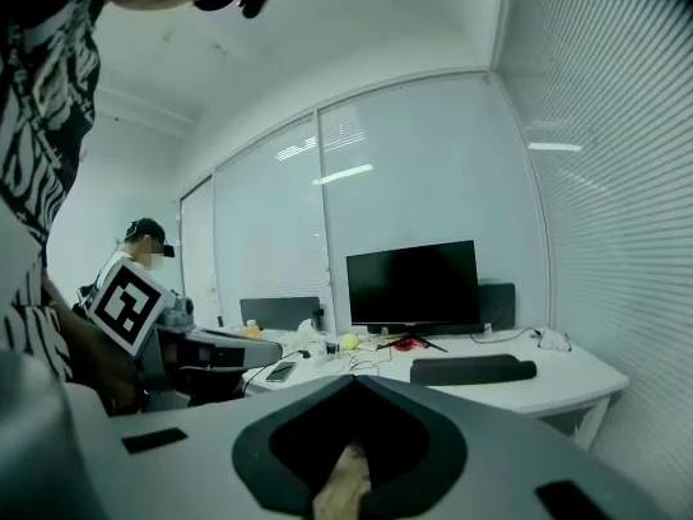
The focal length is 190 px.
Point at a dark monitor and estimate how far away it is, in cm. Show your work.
Pixel: (413, 287)
Endpoints: (350, 291), (477, 281)
Apparent span = √((477 − 350)² + (291 − 281)²) = 127 px
Actual span ≈ 60.9 cm
Depth = focal length × actual span ÷ apparent span = 190 × 60.9 ÷ 127 = 91.1 cm
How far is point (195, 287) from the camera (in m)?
2.018
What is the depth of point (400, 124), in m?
0.976
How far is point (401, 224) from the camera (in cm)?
104.1
